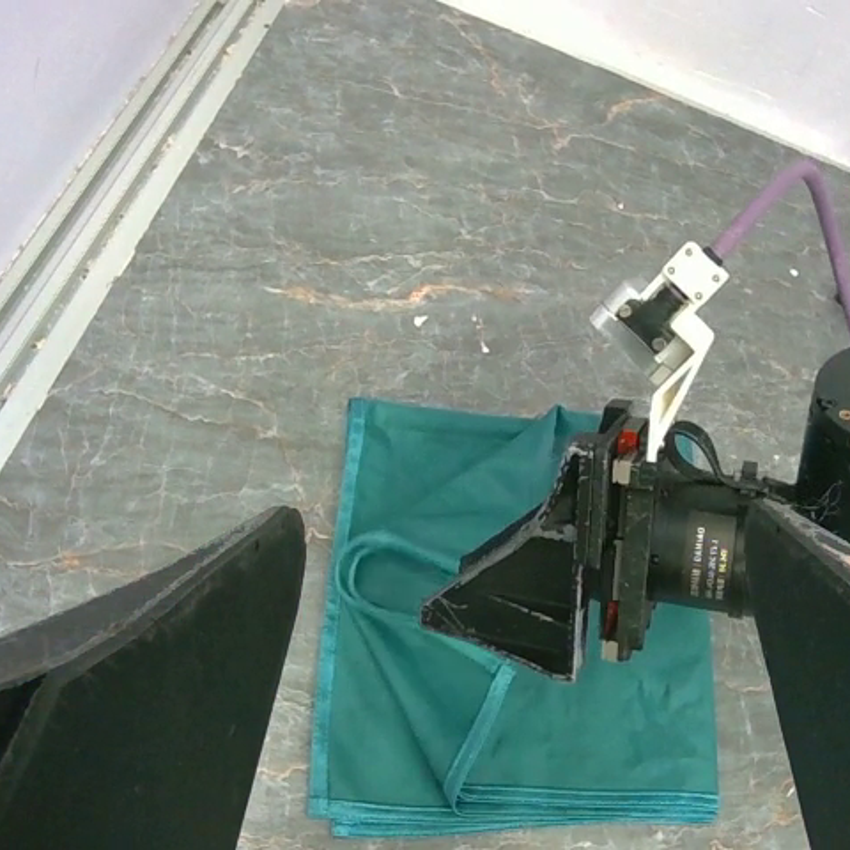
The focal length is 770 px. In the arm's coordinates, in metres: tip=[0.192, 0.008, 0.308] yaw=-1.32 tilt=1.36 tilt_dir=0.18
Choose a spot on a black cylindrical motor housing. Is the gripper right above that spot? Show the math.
Black cylindrical motor housing: at (689, 564)
Where the gripper would land: (372, 707)
Gap right in the picture ≈ 0.105 m
Gap up in the picture ≈ 0.037 m
Picture right, in the arm's axes = (cos(yaw), sin(yaw)) = (cos(-1.32), sin(-1.32)) = (0.248, -0.969)
Picture up, in the arm's axes = (-sin(yaw), cos(yaw)) = (0.969, 0.248)
Move = gap right × picture right + gap up × picture up = 0.105 × (0.248, -0.969) + 0.037 × (0.969, 0.248) = (0.062, -0.093) m
Target = tip + move = (0.192, 0.008) + (0.062, -0.093) = (0.254, -0.085) m
Distance to move = √(0.062² + (-0.093)²) = 0.112 m
Lined up (within 0.02 m)? 0.112 ≥ 0.02, so no
